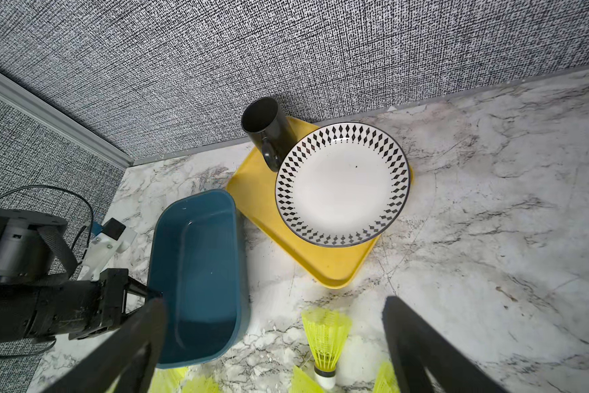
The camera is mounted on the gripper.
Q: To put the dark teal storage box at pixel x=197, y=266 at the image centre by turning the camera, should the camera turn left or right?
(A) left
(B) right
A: (A) left
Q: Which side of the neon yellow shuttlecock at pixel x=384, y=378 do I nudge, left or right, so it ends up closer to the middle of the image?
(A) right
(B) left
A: (A) right
